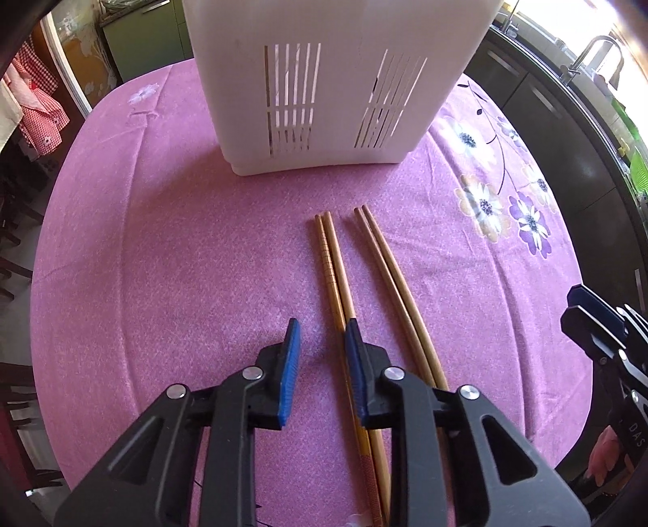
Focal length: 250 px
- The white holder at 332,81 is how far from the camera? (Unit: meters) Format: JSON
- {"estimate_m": 0.095}
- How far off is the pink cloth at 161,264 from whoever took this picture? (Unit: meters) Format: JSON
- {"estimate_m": 0.135}
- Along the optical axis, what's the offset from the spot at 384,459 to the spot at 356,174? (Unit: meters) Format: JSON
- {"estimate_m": 0.060}
